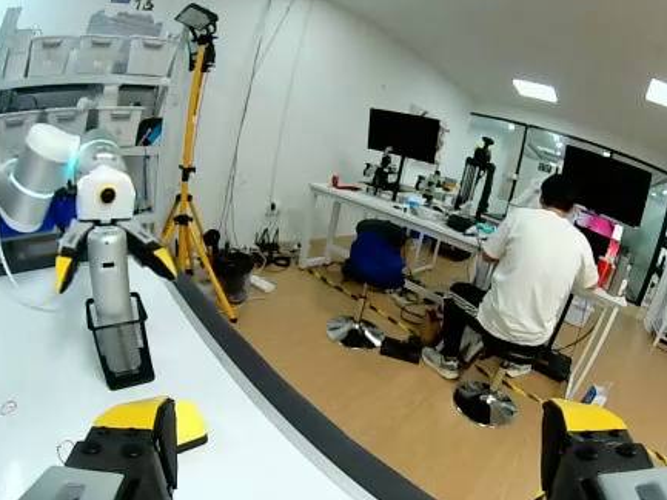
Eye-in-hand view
Roughly how far is the surface at (133, 113) from the surface at (210, 42) in the actual scene? Measure in meters.

0.60

How much distance separates the camera from the surface at (185, 194)? Measure in meters.

1.77

At what distance from the camera does the surface at (273, 257) appear? Measure in meters.

2.85

What's the z-distance of the surface at (583, 313) from the camera? Measure in meters.

2.38

